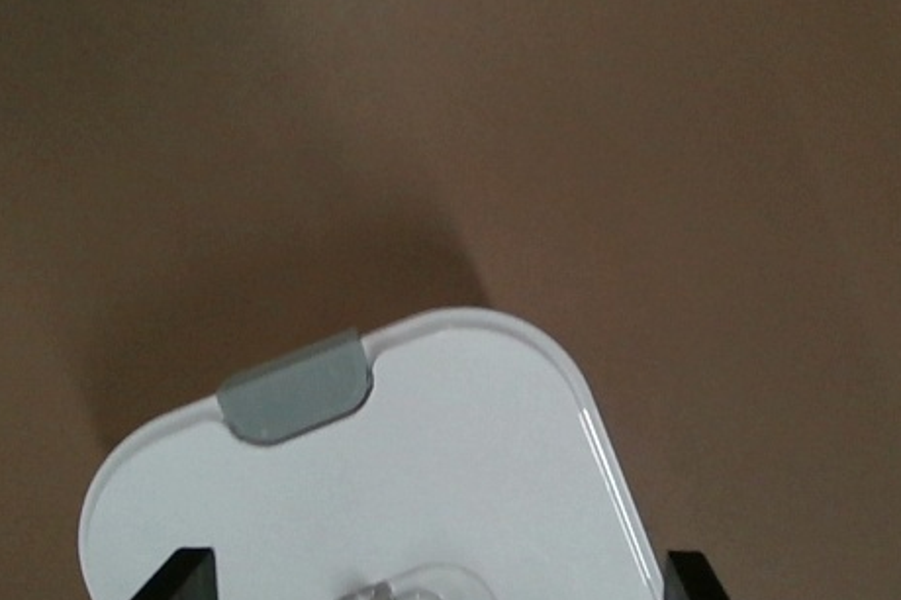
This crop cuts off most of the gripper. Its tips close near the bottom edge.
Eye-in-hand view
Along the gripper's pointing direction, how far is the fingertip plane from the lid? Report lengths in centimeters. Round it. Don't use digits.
Seventeen centimetres
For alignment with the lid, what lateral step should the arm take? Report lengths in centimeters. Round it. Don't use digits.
One centimetre to the left
